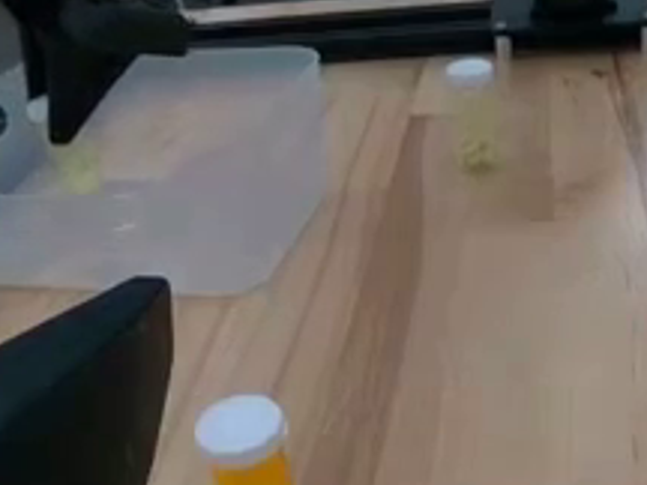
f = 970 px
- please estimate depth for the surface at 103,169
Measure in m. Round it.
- 0.62 meters
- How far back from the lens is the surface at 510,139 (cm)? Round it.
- 59 centimeters
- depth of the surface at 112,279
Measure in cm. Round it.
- 50 centimeters
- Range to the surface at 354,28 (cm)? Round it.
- 80 centimeters
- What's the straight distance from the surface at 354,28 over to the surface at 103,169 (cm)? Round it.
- 27 centimeters
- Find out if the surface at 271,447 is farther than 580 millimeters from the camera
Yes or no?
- No
